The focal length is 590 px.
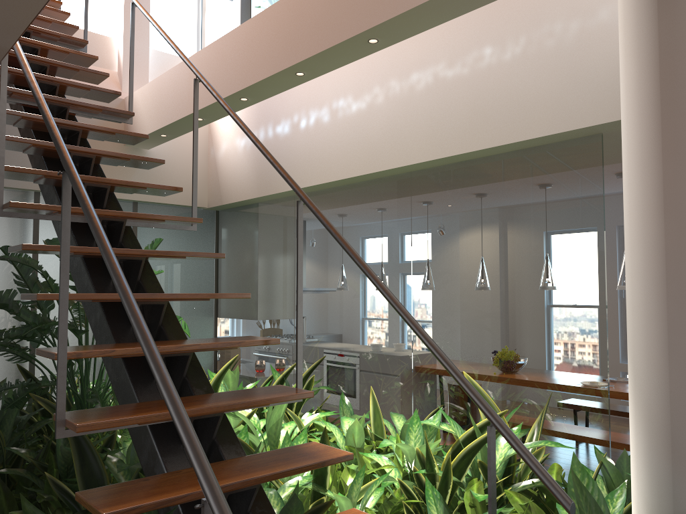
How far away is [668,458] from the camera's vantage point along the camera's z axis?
1618 millimetres

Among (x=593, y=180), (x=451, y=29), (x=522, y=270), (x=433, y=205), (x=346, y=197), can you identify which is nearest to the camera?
(x=593, y=180)

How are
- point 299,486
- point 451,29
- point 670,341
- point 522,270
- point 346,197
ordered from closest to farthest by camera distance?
point 670,341
point 299,486
point 522,270
point 451,29
point 346,197

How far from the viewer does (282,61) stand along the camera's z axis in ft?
10.4

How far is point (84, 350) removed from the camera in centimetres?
174

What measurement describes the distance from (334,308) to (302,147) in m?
1.18

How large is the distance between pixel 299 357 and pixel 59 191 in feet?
4.42

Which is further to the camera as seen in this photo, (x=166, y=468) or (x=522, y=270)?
(x=522, y=270)

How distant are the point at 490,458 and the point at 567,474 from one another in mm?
1637

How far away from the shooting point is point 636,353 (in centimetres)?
172

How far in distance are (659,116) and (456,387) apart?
205 centimetres

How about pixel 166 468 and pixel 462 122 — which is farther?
pixel 462 122

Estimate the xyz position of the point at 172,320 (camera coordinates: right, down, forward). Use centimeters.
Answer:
(-64, 24, 221)

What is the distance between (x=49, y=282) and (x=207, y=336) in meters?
2.02

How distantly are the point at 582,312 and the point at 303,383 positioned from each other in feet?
6.13

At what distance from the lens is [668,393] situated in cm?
162

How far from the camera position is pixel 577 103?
2.73 meters

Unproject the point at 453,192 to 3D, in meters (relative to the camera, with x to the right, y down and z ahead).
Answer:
(0.64, -0.37, 3.43)

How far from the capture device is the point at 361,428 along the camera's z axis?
291 cm

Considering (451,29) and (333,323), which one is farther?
(333,323)

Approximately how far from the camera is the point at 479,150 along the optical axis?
314cm

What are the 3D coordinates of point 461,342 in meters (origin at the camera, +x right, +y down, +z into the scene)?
(0.67, 0.48, 3.34)

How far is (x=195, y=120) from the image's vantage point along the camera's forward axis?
2749 mm
